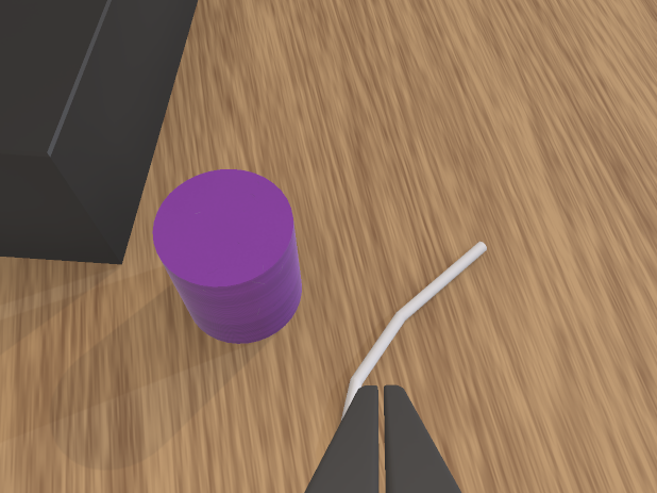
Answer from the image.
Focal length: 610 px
Input: How far is the fingertip position from the box seen at (48, 121)? Reply in plain English.
Output: I'd put it at 12.4 centimetres.
Input: What translation, sideways and vertical only, points the jaws at the spot at pixel (634, 133)? Reply in plain English.
Output: Approximately 11.2 centimetres to the right and 0.4 centimetres up.
Input: What distance lies between the cylinder seen at (231, 253) and the tips of the gripper? Reply in plain English.
Output: Close to 7.7 centimetres.
Input: Under 9 centimetres from my fingertips to the spot at pixel (2, 461)?
Output: no
Input: distance camera the spot at pixel (634, 133)
Reply in plain English.
Output: About 26.6 centimetres.
